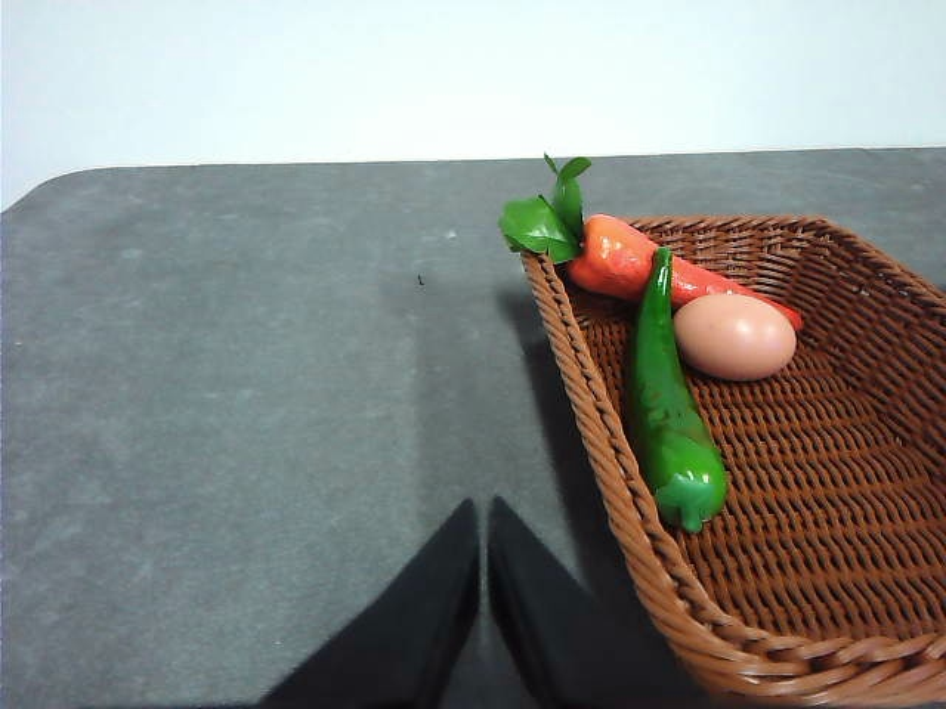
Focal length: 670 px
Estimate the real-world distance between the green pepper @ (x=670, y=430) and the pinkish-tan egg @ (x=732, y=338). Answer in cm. 8.7 cm
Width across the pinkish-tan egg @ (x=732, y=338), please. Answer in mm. 58 mm
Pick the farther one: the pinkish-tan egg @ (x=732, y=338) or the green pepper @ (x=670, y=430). the pinkish-tan egg
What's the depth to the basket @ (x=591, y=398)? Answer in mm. 255 mm
